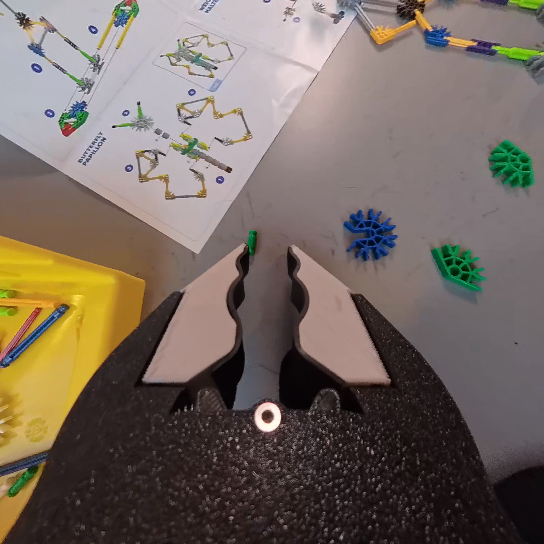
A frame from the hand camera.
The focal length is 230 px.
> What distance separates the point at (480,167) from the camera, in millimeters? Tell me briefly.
Roughly 171 mm from the viewpoint.
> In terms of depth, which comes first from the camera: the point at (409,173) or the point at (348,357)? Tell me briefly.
Looks like the point at (348,357).
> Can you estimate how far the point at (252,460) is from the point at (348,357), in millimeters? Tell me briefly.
Around 38 mm.
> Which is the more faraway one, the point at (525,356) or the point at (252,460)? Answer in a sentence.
I think the point at (525,356).
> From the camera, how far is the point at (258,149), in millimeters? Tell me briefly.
Depth: 187 mm.
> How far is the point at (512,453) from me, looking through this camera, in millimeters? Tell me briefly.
About 136 mm.
